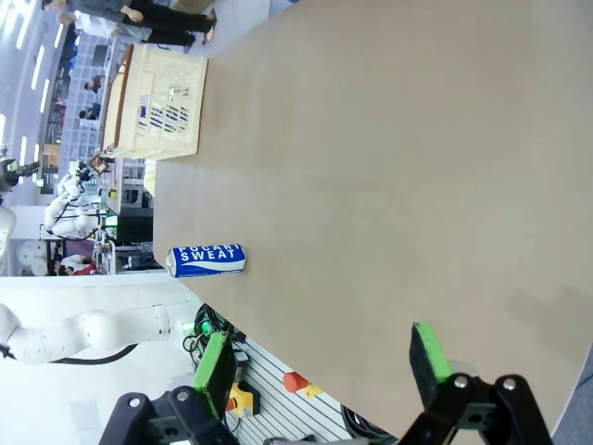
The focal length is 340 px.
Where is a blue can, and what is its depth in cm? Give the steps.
Pixel: (206, 260)
Endpoints: (166, 263), (245, 259)
Apparent span = sqrt((245 - 166)^2 + (263 - 259)^2) = 79 px
Actual span: about 12.8 cm
Distance = focal length * actual span / apparent span = 340 * 12.8 / 79 = 55.1 cm
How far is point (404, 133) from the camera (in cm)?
30.7
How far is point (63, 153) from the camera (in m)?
3.597
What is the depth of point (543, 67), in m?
0.183
